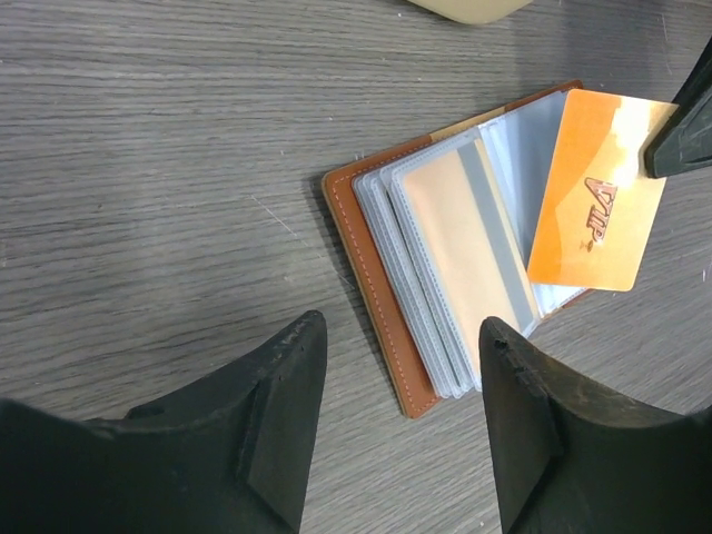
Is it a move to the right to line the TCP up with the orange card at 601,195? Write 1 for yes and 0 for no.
1
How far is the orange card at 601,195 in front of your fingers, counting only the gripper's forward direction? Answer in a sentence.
Along the tool axis, the orange card at 601,195 sits beyond the tool tip by 0.074 m.
